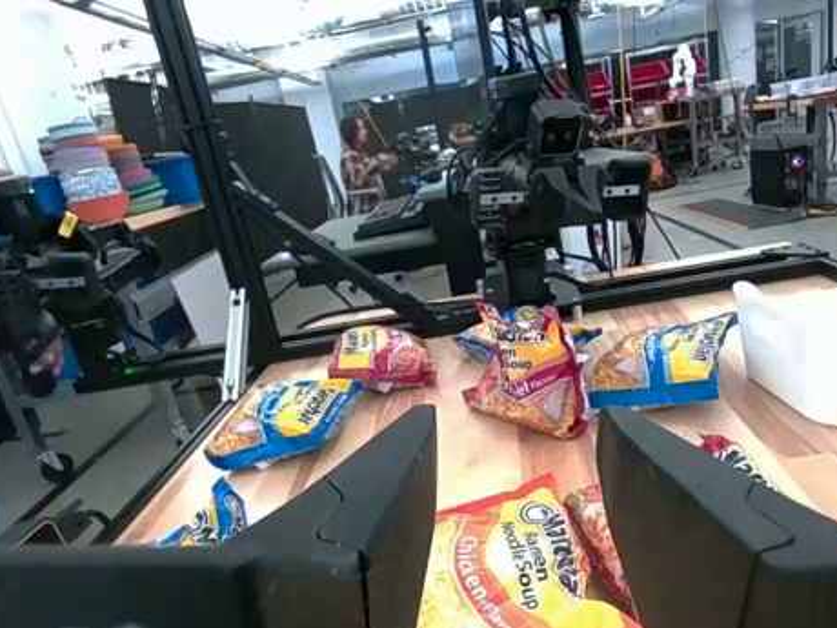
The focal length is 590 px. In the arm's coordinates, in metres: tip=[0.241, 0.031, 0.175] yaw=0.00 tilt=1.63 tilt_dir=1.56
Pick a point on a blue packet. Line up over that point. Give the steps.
Blue packet: pixel (288, 417)
Going straight down, the gripper lands: below the picture
Error right in the picture ≈ -0.196 m
Error up in the picture ≈ 0.373 m
Picture right, in the arm's axes = (cos(yaw), sin(yaw)) = (cos(0.00), sin(0.00)) = (1.000, 0.000)
Picture up, in the arm's axes = (-sin(yaw), cos(yaw)) = (0.000, 1.000)
Move = error right × picture right + error up × picture up = -0.196 × (1.000, 0.000) + 0.373 × (0.000, 1.000) = (-0.196, 0.373) m
New position = tip + move = (0.241, 0.031) + (-0.196, 0.373) = (0.045, 0.404) m
Distance to move = √((-0.196)² + 0.373²) = 0.421 m
Lined up already (within 0.02 m)? 0.421 ≥ 0.02, so no
